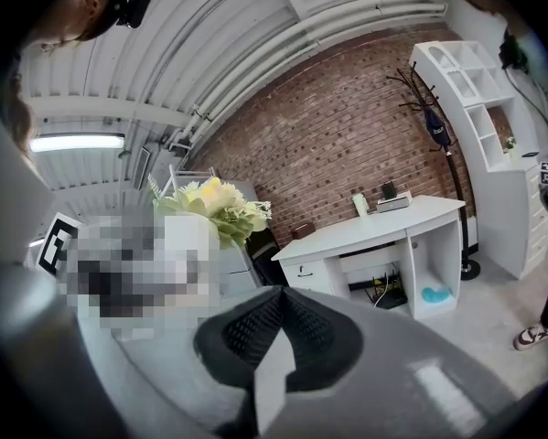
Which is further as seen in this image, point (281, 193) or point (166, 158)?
point (166, 158)

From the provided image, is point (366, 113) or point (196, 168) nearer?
point (366, 113)

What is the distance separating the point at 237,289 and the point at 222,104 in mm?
2094

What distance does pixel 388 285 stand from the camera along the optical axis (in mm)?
983

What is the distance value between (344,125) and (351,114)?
0.133 m

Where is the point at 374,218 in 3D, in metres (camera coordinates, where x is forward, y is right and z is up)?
(0.889, 0.747, 0.011)

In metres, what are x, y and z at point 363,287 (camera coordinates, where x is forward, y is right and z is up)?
(1.179, 0.916, -0.702)

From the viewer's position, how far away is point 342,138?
1.091m

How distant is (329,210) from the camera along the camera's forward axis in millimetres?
1286

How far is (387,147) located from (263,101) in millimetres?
1457

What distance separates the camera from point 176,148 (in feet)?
6.237

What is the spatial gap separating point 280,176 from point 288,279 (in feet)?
3.394

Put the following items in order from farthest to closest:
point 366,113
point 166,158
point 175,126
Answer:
point 166,158
point 175,126
point 366,113

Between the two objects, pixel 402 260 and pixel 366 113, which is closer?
pixel 402 260

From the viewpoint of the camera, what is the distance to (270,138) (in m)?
1.436

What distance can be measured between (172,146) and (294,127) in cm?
186.0

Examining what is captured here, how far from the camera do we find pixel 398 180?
0.928m

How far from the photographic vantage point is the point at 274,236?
1.649 metres

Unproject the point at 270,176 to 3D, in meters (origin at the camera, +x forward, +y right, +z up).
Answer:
(1.526, -0.043, 0.492)

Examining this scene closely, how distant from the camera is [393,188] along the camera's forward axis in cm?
85.7

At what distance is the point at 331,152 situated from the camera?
3.829ft

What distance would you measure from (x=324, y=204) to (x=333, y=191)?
0.499 ft

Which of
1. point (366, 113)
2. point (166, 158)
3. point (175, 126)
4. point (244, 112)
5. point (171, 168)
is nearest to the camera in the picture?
point (366, 113)
